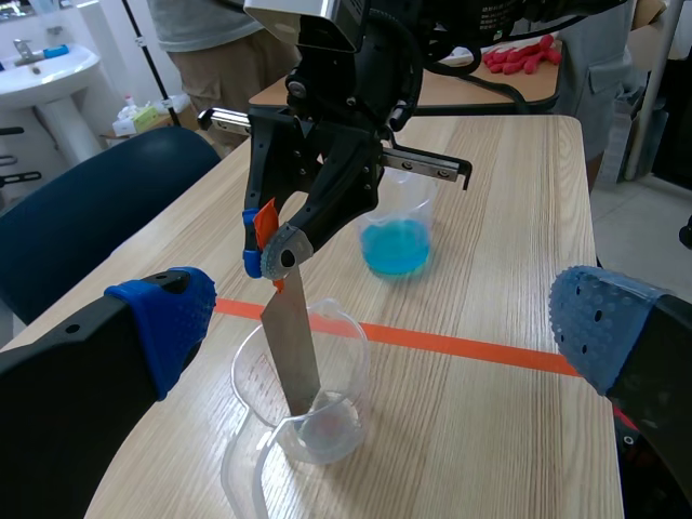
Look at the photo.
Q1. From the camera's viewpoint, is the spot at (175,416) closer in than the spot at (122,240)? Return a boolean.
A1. True

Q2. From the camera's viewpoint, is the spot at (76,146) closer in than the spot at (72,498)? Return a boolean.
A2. False

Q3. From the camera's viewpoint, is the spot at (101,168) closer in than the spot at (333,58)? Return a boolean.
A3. False

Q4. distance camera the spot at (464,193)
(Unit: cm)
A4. 57.2 centimetres.

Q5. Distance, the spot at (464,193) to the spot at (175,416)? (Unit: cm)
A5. 43.4 centimetres.

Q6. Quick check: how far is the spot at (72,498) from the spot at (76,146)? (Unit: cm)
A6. 259.4 centimetres.

